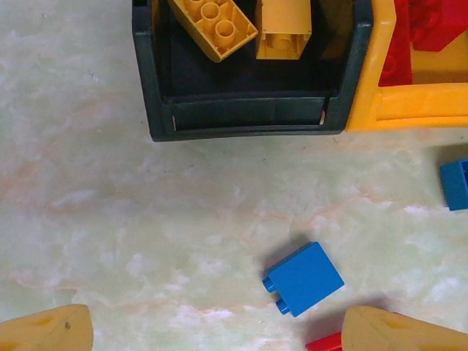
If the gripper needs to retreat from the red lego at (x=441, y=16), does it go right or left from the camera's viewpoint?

left

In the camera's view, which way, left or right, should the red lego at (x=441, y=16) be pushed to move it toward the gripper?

left

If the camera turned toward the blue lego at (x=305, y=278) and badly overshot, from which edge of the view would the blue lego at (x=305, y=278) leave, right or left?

left

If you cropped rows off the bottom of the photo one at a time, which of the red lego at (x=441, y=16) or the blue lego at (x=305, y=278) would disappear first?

the blue lego

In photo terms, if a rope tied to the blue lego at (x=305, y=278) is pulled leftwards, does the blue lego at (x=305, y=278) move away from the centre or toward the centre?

toward the centre

